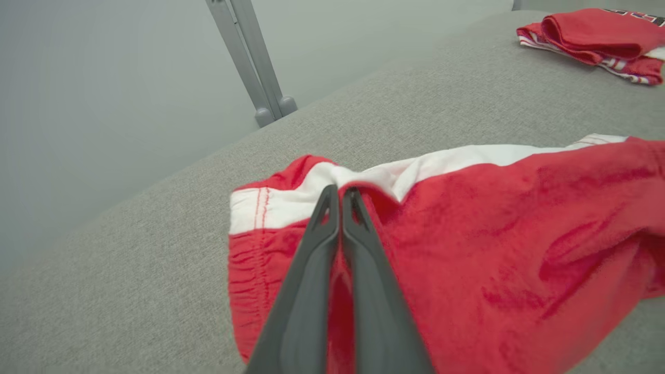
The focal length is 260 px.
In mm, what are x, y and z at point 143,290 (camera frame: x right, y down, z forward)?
(-150, 90, 196)

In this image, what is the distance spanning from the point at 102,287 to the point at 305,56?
22.44 inches

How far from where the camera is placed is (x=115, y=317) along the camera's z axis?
0.185 metres

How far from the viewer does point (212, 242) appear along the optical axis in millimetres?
215

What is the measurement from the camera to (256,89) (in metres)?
0.587

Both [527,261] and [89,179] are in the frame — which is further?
[89,179]

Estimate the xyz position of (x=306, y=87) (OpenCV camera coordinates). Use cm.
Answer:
(-6.5, -23.5, 65.3)

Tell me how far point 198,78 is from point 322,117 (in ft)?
1.129

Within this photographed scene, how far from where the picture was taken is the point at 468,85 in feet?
1.013

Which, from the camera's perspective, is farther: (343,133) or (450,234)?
(343,133)

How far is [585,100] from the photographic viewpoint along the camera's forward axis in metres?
0.261

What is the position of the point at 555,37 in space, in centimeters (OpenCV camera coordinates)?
(29.0, -18.3, 31.5)

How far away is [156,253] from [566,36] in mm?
528

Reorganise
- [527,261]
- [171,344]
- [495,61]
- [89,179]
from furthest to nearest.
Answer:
[89,179] → [495,61] → [171,344] → [527,261]

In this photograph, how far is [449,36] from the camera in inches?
17.41

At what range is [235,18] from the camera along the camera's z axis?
48.7cm

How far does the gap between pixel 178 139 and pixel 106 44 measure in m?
0.209

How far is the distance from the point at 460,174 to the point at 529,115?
0.165m

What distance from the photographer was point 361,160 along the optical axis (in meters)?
0.249

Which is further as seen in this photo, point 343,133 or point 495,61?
point 495,61

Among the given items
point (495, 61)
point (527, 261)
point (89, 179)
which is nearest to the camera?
point (527, 261)

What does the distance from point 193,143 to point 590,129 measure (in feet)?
2.181

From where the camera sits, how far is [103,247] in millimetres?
238
